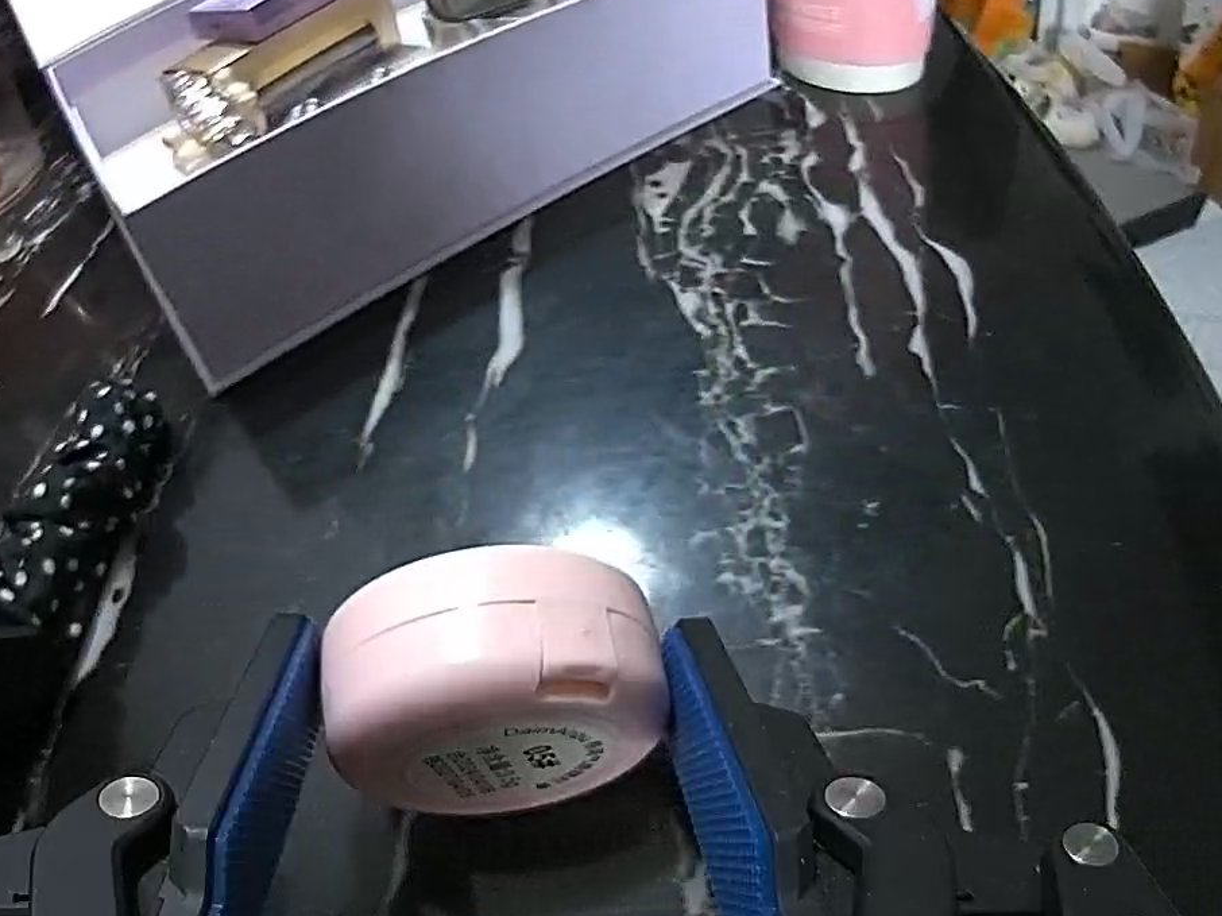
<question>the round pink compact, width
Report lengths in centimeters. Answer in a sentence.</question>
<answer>I'd put it at 4.4 cm.</answer>
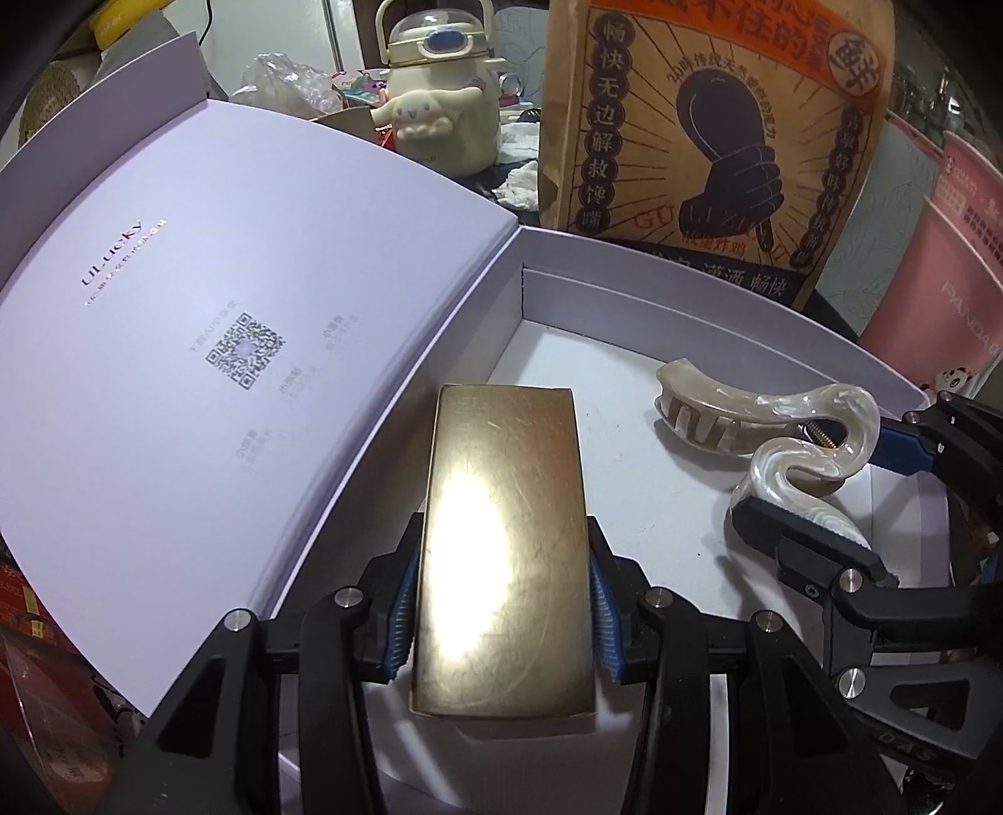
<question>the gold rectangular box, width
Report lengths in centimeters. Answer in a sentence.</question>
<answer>I'd put it at 4.2 cm.</answer>
